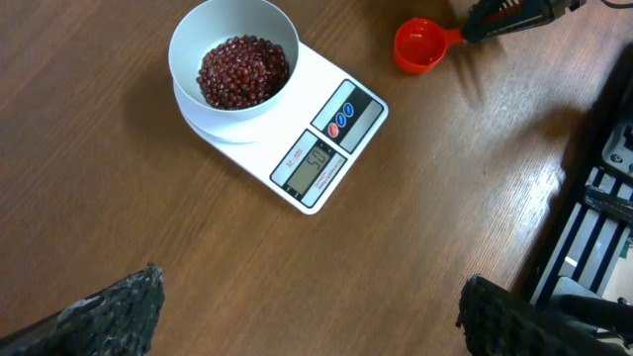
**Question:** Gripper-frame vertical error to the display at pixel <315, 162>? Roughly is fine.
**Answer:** Down by 6 centimetres.

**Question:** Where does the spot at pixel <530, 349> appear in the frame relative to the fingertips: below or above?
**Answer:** Below.

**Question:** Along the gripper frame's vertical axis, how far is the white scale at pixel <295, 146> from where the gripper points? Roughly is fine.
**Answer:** Down by 5 centimetres.

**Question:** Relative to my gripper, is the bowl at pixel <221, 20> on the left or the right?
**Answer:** Left.

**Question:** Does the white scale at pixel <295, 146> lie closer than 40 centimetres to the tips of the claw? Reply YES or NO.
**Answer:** YES.

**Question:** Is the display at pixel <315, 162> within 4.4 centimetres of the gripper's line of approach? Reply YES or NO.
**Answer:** NO.

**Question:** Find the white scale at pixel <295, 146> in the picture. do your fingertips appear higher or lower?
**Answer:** Lower.

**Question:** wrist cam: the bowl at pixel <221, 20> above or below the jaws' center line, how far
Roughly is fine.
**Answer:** Up by 7 centimetres.

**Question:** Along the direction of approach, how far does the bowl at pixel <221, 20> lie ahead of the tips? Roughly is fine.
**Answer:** 29 centimetres.

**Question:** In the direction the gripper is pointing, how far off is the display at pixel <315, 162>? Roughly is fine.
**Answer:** 25 centimetres.

